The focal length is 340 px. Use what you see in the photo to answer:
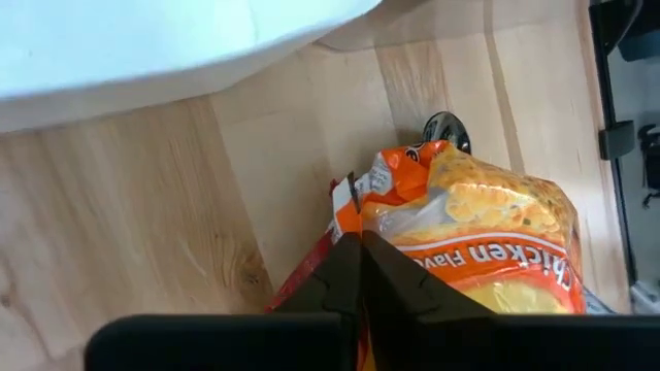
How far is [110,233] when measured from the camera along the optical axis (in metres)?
0.11

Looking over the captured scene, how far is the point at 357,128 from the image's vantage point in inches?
6.51

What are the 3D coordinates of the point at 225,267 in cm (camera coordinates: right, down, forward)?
(-4.2, 3.1, 13.1)

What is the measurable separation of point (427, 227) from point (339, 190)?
0.110ft

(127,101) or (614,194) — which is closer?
(127,101)

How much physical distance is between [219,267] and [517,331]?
0.379 ft

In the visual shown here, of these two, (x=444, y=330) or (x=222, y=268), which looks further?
(x=222, y=268)

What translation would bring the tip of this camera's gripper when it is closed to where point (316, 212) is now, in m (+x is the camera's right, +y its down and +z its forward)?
(-0.017, -0.008, 0.043)

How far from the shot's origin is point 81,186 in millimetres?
109

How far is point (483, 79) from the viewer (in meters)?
0.21

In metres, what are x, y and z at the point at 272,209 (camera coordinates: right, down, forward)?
(-0.025, 0.009, 0.142)

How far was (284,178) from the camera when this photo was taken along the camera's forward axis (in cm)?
14.5

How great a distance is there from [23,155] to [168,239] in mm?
50

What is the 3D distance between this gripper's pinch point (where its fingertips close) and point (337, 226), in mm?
11

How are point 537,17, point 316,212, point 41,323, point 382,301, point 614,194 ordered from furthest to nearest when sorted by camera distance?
point 614,194, point 537,17, point 316,212, point 41,323, point 382,301

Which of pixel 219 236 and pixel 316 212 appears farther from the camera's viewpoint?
pixel 316 212

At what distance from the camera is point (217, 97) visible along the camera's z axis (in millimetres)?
133

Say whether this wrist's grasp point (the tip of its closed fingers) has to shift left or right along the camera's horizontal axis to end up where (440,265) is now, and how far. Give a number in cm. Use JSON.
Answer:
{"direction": "right", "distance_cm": 2.5}

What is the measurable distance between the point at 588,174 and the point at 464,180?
0.779 ft

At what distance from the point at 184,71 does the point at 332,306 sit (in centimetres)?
6.0

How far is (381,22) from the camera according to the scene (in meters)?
0.17

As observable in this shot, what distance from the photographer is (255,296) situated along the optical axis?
0.14 meters

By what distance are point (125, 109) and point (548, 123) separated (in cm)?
27.3

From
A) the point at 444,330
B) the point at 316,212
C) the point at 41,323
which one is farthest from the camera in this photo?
the point at 316,212

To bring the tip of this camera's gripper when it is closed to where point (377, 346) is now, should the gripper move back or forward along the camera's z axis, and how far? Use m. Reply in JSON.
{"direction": "back", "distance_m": 0.028}

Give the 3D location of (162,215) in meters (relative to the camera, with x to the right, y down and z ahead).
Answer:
(-0.062, 0.010, 0.121)

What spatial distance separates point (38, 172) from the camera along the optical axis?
4.09 inches
